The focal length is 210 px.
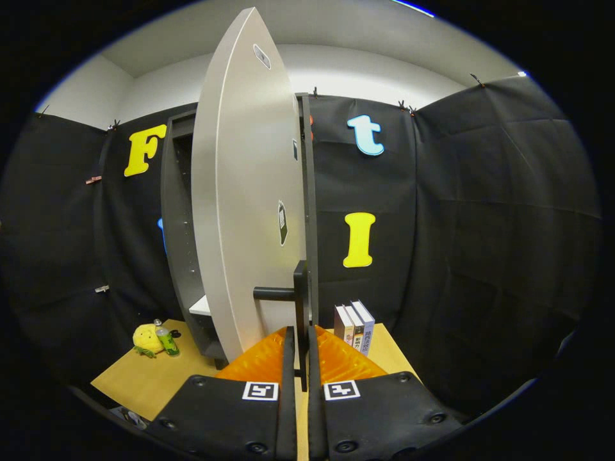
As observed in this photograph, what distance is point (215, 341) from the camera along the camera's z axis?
56.0 centimetres

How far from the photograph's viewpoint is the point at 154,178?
769 mm

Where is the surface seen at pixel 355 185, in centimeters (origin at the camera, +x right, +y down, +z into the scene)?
(21.2, -23.1, 90.0)

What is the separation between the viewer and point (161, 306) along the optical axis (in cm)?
80.0

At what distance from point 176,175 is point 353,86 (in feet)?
3.209

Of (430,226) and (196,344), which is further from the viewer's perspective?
(430,226)

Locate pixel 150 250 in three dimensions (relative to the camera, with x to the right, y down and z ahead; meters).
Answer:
(-0.740, 0.101, 0.785)

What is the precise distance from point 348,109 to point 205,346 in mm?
1262

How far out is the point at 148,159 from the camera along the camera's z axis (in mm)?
752

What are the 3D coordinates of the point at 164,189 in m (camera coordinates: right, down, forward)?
(-0.347, -0.121, 0.420)

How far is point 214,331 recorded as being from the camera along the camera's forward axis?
0.592 meters

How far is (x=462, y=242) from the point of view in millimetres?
693

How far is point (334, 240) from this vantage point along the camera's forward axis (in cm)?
92.6

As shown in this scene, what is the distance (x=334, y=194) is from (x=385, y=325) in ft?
2.824

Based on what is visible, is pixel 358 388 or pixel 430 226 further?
pixel 430 226

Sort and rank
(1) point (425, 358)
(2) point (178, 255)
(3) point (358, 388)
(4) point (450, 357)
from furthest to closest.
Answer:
(1) point (425, 358) → (4) point (450, 357) → (2) point (178, 255) → (3) point (358, 388)

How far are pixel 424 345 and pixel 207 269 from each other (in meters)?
1.192

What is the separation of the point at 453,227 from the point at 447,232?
4.5cm

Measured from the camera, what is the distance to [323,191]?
89.7 cm

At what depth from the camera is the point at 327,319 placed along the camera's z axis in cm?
97.1

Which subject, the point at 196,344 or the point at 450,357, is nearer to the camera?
the point at 196,344

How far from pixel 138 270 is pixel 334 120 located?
124.5cm

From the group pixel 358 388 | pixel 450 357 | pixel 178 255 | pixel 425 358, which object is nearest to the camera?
pixel 358 388
